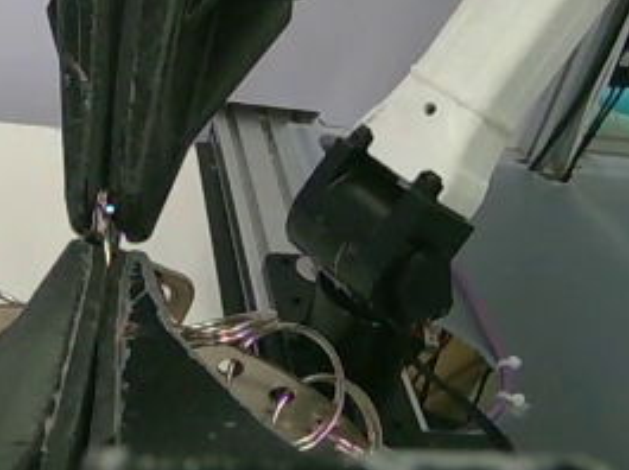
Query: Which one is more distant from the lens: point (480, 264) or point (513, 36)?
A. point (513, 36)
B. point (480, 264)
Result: B. point (480, 264)
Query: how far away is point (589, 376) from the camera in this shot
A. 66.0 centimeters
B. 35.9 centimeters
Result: A. 66.0 centimeters
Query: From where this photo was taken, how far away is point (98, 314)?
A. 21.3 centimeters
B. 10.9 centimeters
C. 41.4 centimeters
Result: B. 10.9 centimeters
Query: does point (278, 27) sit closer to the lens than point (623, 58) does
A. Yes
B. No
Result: A. Yes
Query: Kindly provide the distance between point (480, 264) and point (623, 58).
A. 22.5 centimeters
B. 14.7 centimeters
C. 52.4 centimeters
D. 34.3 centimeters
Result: A. 22.5 centimeters
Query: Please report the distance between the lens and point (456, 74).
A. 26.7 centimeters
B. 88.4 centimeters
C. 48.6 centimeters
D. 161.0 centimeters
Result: C. 48.6 centimeters
